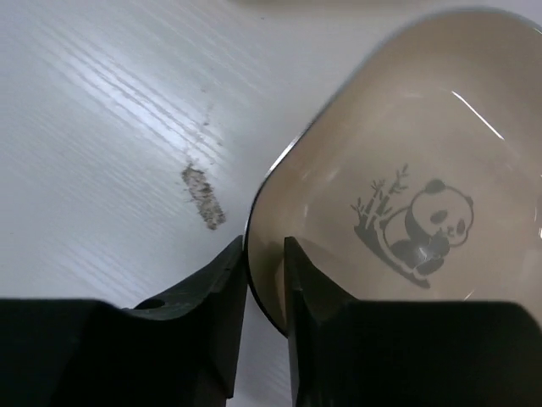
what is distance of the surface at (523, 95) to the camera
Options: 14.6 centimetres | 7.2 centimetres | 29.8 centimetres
14.6 centimetres
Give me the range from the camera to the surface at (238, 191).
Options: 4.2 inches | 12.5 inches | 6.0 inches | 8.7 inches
6.0 inches
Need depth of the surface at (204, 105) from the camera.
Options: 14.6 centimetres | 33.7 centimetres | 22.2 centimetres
14.6 centimetres
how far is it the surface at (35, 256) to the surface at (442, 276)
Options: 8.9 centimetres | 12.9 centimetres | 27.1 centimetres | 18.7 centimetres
18.7 centimetres
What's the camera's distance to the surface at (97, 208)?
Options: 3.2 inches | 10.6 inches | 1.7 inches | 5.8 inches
5.8 inches
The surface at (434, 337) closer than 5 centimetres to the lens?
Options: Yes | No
Yes
